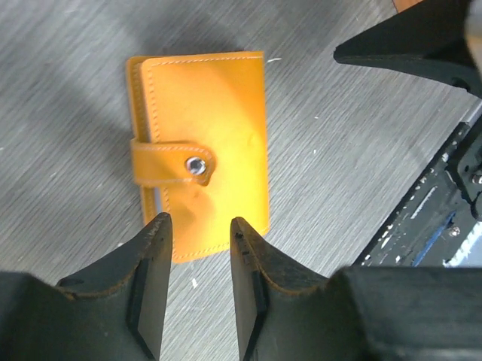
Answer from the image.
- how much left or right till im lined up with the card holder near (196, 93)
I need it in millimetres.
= 1 left
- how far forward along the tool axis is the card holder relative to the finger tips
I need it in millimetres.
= 50
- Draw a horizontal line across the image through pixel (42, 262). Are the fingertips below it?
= no
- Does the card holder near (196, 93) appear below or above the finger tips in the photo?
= above
